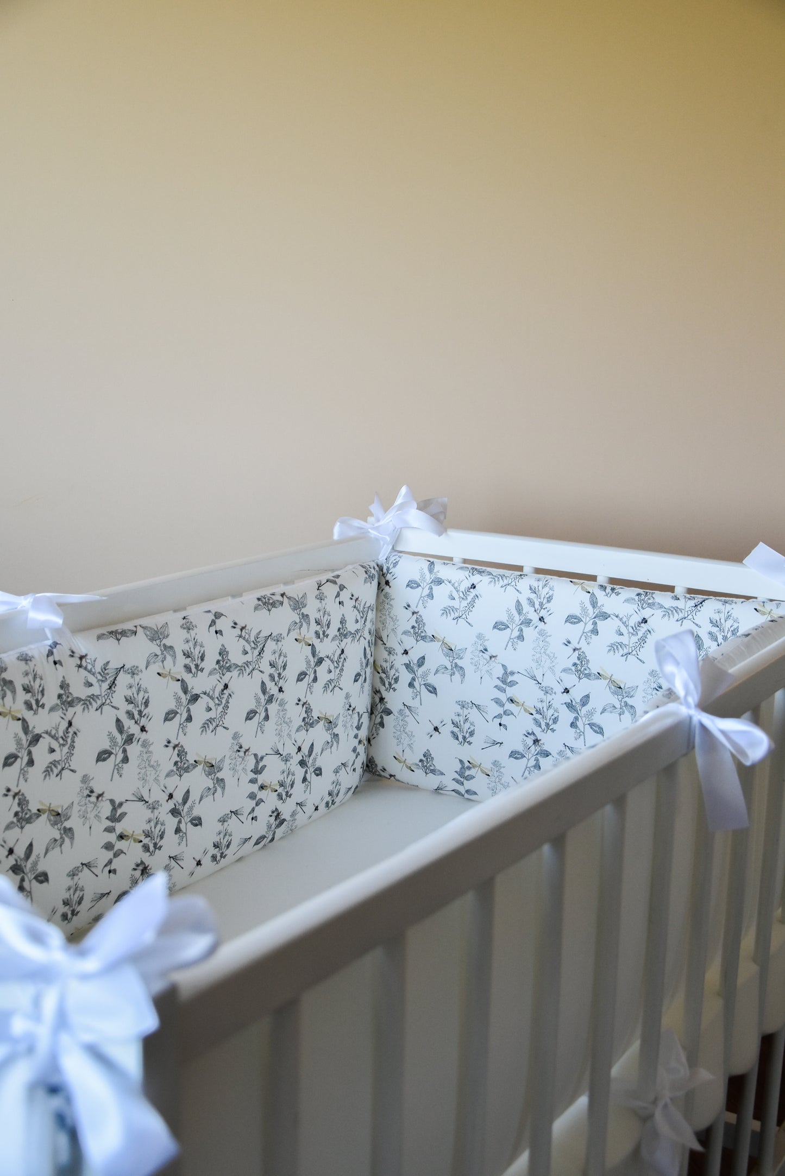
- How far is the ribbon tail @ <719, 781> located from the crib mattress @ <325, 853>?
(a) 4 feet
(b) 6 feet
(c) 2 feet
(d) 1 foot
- c
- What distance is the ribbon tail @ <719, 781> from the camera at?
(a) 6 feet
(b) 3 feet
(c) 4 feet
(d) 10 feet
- c
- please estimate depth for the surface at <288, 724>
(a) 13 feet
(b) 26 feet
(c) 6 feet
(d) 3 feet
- c
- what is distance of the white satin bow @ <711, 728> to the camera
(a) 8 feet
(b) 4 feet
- b
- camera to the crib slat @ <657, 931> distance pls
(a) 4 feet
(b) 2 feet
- a
